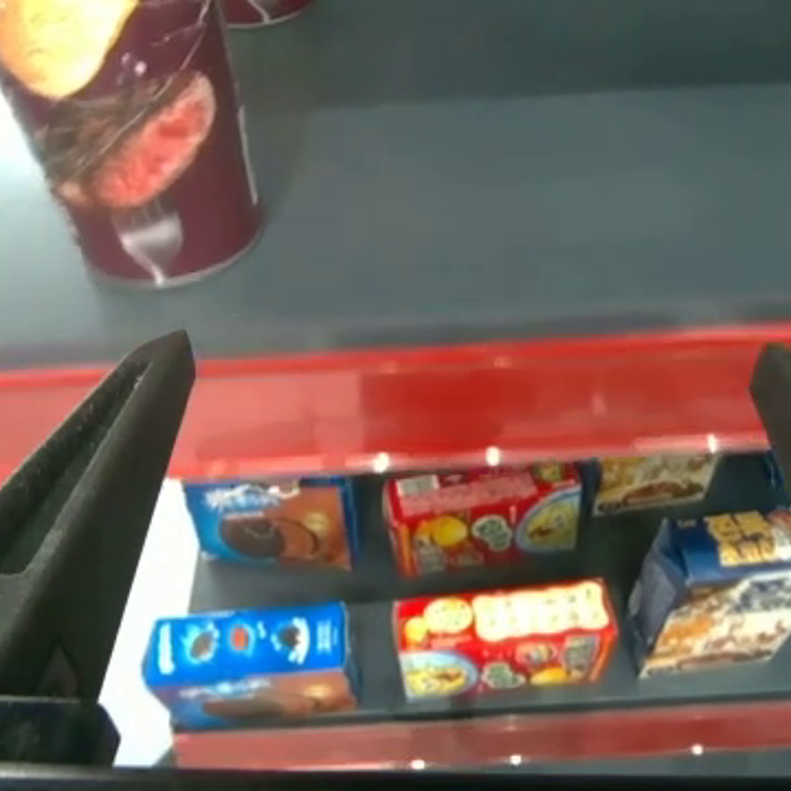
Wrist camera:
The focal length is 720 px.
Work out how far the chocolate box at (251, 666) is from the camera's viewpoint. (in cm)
46.8cm

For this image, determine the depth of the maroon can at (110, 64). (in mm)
184mm

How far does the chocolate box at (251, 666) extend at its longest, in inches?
5.3in

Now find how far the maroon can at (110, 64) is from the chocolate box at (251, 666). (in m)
0.386m

